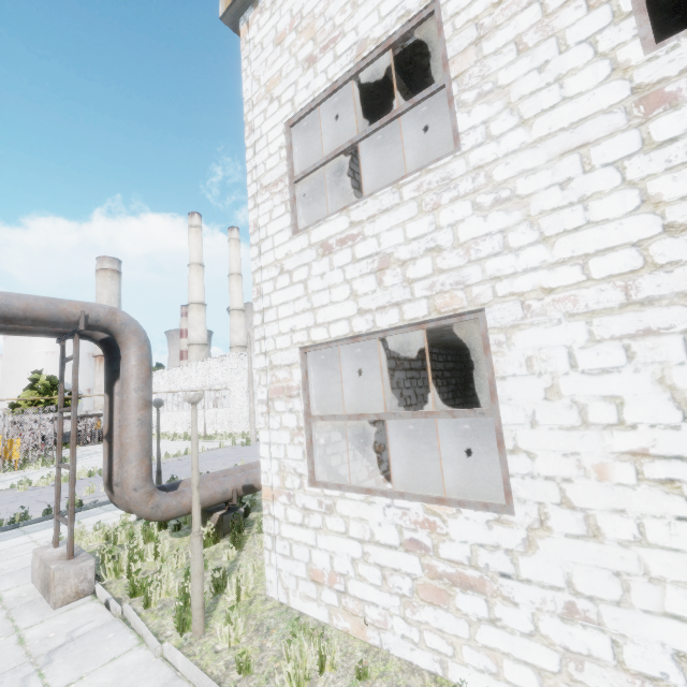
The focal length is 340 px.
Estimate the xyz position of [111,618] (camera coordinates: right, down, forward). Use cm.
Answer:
(-359, 426, 531)

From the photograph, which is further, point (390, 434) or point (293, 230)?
point (390, 434)

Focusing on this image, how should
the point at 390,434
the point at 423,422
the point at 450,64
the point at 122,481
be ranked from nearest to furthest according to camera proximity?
the point at 450,64 < the point at 122,481 < the point at 390,434 < the point at 423,422

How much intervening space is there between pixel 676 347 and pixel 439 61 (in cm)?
929

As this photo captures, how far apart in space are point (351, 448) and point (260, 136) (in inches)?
253

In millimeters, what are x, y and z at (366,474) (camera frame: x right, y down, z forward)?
(510, 2908, 7598)

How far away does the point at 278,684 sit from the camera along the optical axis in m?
3.59

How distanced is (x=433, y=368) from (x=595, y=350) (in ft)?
26.6

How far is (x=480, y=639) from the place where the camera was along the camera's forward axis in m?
3.51

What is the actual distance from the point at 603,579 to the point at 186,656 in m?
4.88

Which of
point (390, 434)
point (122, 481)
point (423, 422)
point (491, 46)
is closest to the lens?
point (491, 46)

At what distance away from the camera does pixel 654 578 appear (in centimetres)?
273

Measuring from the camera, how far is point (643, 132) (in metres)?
2.94

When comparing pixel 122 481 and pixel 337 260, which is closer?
pixel 337 260

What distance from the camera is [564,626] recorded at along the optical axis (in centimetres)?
308

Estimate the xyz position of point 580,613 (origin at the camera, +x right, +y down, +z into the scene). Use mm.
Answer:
(2077, 2369, 3014)

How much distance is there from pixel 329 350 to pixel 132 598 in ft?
18.0

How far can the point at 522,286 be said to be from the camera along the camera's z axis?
346 cm

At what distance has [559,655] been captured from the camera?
122 inches

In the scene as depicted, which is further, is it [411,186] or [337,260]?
[337,260]

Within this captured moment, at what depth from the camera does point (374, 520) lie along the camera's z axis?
439 centimetres

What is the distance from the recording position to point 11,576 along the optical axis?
7.04 m

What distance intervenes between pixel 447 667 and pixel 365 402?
4824mm
